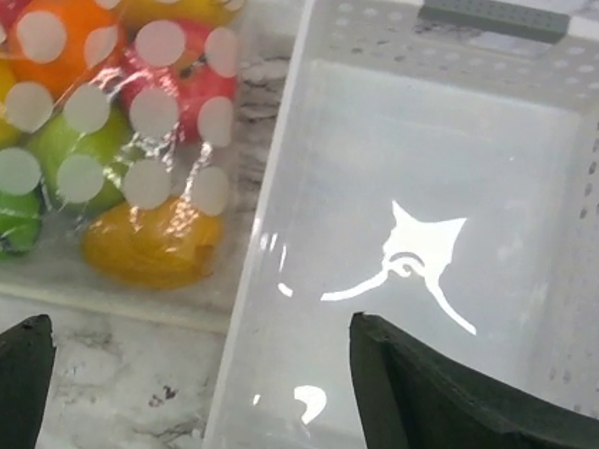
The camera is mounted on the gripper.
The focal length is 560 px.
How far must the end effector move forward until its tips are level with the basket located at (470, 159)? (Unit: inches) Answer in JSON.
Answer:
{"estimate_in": 8.4}
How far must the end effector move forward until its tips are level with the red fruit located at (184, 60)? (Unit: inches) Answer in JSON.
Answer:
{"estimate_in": 8.7}
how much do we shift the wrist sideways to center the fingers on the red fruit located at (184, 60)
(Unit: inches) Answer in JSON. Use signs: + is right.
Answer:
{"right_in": -0.7}
